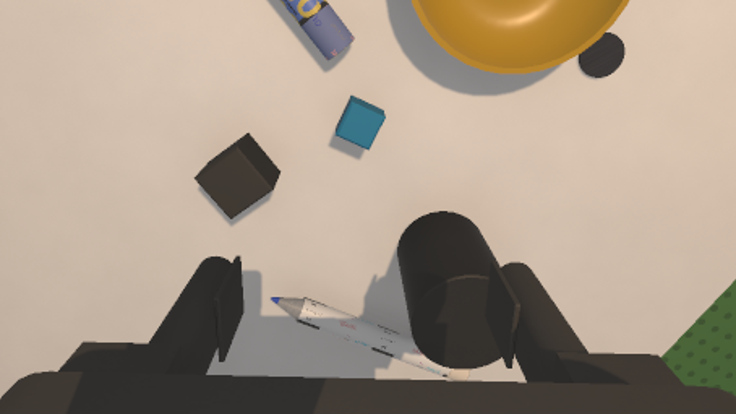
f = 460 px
How should I move — left/right, up/down — so the gripper aims at the coin? Round it. Answer: Just 5 inches right and 2 inches up.
Identify whether the cylinder is left or right of the gripper in the image. Answer: Right, that's it.
How far forward of the tool tip is the cylinder, along the tool axis? Round it. Answer: It's 2 inches.
For the TCP to reach the block near <239, 176>, what translation is needed in the TCP frame? Round it. Answer: It's 3 inches left, 0 inches up and 4 inches forward.
Do I correct left or right to get aligned with the spot at pixel <456, 163>? Answer: It's right for the spot at pixel <456, 163>.
